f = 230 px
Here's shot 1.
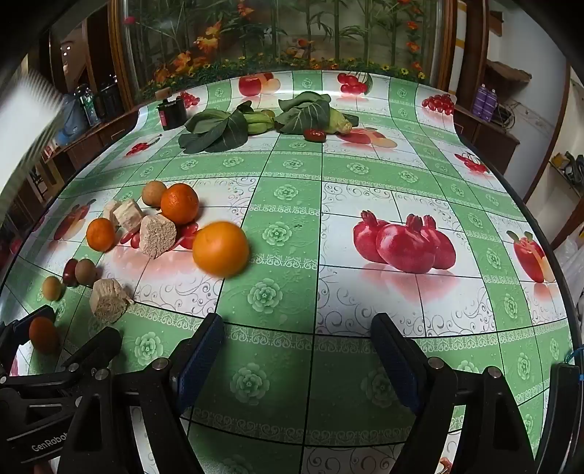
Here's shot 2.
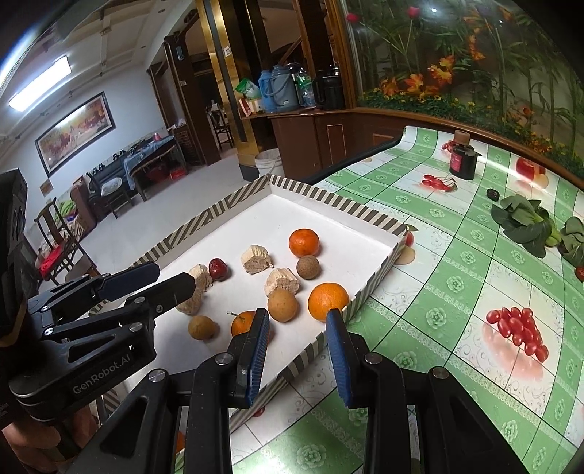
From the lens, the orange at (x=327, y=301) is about 167 millimeters away.
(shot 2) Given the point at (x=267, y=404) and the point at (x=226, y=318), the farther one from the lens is the point at (x=226, y=318).
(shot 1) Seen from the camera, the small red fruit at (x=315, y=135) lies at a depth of 249 millimeters.
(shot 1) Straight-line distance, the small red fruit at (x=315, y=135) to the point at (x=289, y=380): 262 millimeters.
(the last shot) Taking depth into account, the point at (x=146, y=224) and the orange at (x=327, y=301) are 2783 millimeters apart.
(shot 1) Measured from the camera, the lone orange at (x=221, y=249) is 117 millimeters away.
